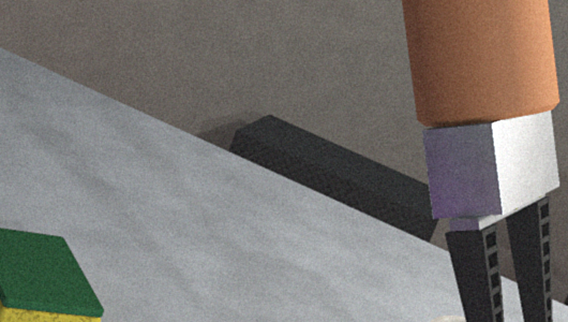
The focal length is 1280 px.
Query: Guess how far the sponge at (31, 287) is from the lens.
Result: 78.5 centimeters
Query: Of the spot at (458, 271) and the spot at (564, 319), is the latter farther from the camera?
Result: yes
Query: The sponge at (31, 287) to the spot at (564, 319), how far?
Result: 55.6 centimeters
Query: Which is closer: the spot at (511, 108), the spot at (50, 303)?
Result: the spot at (511, 108)
